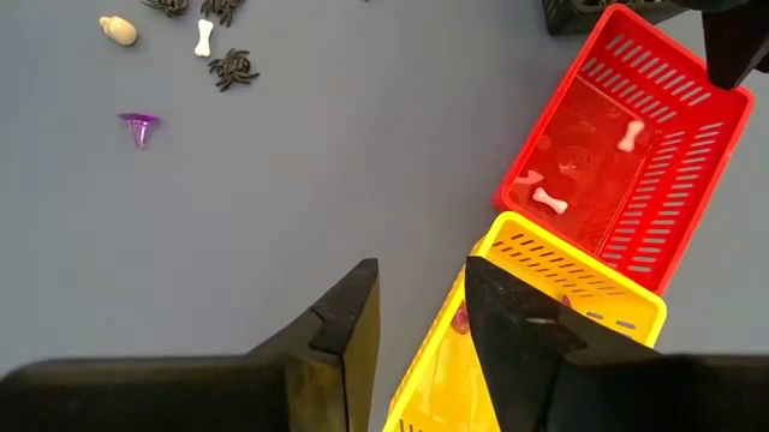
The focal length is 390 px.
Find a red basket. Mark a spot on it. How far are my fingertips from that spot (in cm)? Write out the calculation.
Where the fingertips would meet: pixel (421, 280), depth ≈ 10.9 cm
Red basket: pixel (637, 193), depth ≈ 28.4 cm
Forward = object depth - fingertip depth = 28.4 - 10.9 = 17.5 cm
Right of the fingertips ≈ 17.5 cm
Down from the fingertips ≈ -3.3 cm
Total distance = √(forward² + right² + down²) = √(17.5² + 17.5² + (-3.3)²) = 25.0 cm
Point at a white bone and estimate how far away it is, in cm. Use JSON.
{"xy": [559, 205], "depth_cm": 27.5}
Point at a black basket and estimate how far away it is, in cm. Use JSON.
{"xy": [572, 17], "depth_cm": 26.0}
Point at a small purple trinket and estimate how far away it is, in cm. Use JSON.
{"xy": [139, 121], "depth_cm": 25.3}
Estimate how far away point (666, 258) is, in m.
0.232
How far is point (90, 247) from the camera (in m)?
0.245
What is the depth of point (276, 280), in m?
0.255
